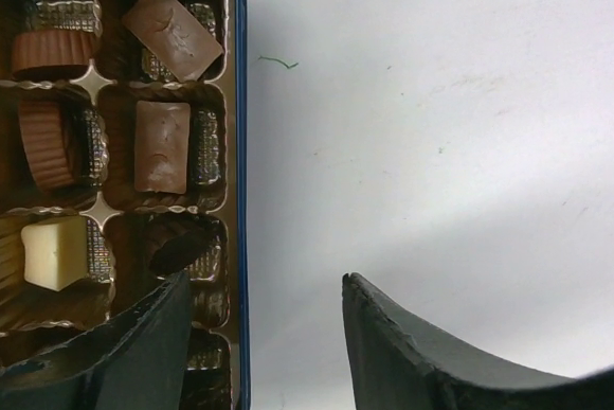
Input: If you edit the photo so the white cube near (53, 238) and the chocolate near (168, 30) trade places, would the white cube near (53, 238) then be on the right or left of the chocolate near (168, 30)?
Output: right
Input: Would a small move of the gripper to the camera's right take it farther from the white cube near (53, 238)?
Output: yes
Input: Where, left or right, would the chocolate near (168, 30) be in a top-bottom flipped copy of the picture?
Output: left
